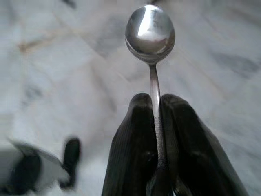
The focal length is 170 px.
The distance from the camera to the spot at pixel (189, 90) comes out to 26.2 inches.
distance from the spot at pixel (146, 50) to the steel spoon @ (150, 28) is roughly 0.6 inches
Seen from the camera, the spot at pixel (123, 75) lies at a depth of 27.2 inches.
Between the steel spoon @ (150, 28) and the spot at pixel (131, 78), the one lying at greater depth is the spot at pixel (131, 78).
